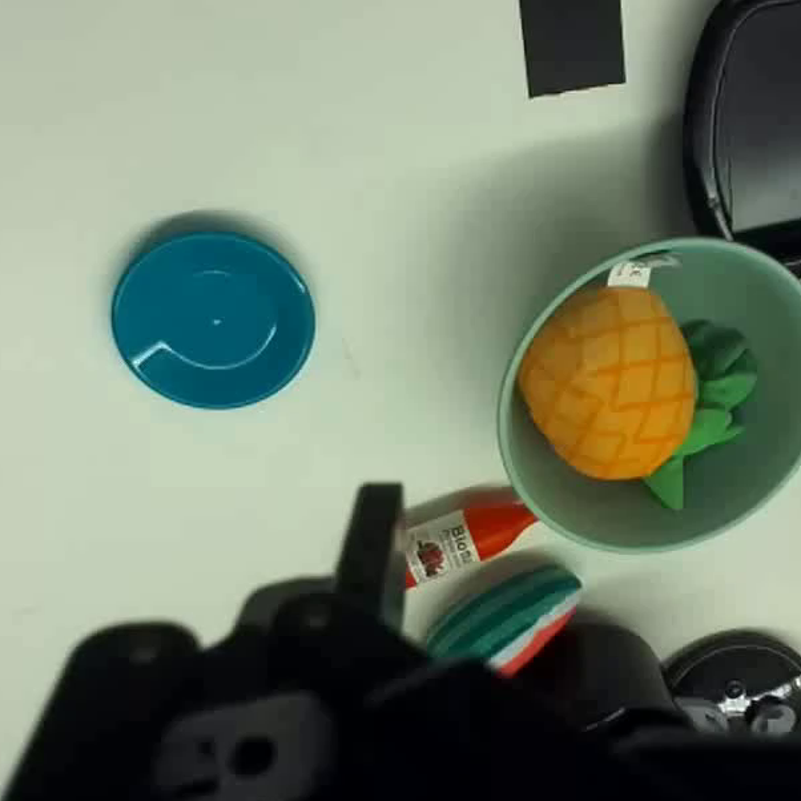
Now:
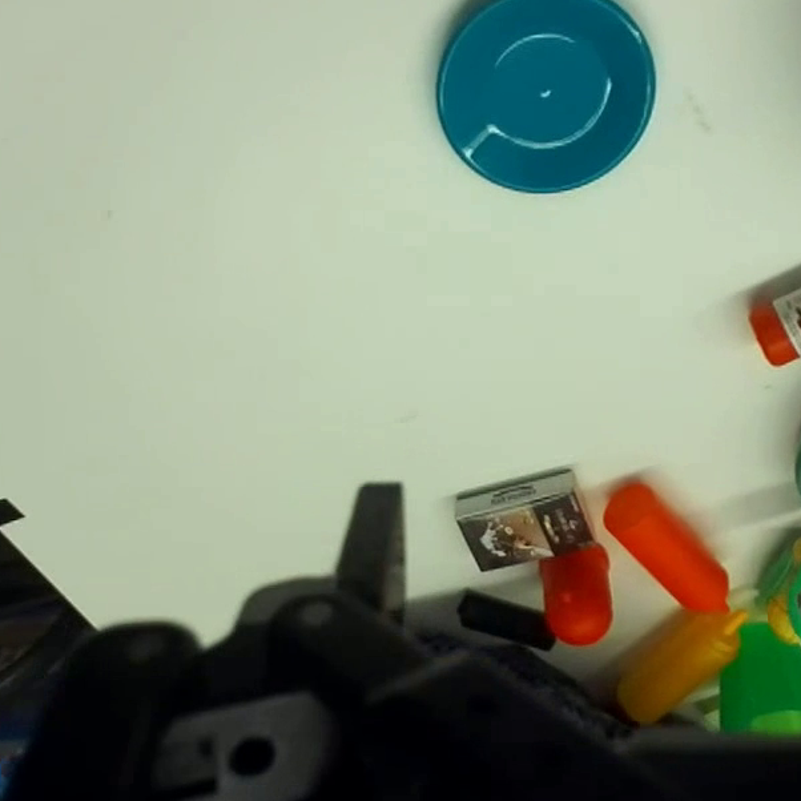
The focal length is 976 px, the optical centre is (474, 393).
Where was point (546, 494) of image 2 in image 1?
hidden
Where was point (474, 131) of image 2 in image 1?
[144, 344]
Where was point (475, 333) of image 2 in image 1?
[117, 530]
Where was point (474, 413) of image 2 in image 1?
[104, 609]
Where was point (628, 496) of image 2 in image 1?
hidden
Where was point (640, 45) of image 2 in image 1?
[304, 297]
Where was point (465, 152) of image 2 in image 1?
[133, 361]
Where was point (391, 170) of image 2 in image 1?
[56, 365]
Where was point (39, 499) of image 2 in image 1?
out of view
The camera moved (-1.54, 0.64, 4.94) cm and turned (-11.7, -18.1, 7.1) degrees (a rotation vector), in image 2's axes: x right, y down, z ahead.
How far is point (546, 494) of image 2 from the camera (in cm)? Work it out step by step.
Match in image 1: hidden, so can't triangulate
Depth by eye ≈ 57.3 cm
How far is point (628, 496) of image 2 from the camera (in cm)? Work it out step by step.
Match in image 1: hidden, so can't triangulate
Depth by eye ≈ 57.8 cm
